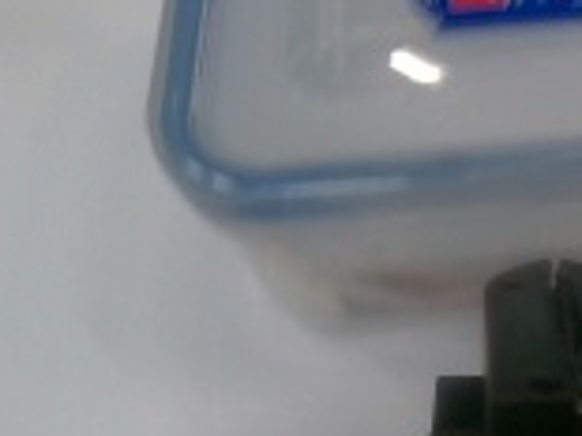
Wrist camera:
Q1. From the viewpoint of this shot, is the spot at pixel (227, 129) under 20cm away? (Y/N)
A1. Y

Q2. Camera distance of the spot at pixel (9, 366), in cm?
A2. 16.8cm

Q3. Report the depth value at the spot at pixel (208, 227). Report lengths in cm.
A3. 17.7cm

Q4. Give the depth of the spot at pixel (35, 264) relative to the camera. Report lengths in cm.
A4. 18.1cm

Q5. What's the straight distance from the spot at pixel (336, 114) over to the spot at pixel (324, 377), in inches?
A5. 2.1in

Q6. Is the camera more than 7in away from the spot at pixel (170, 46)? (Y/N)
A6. N

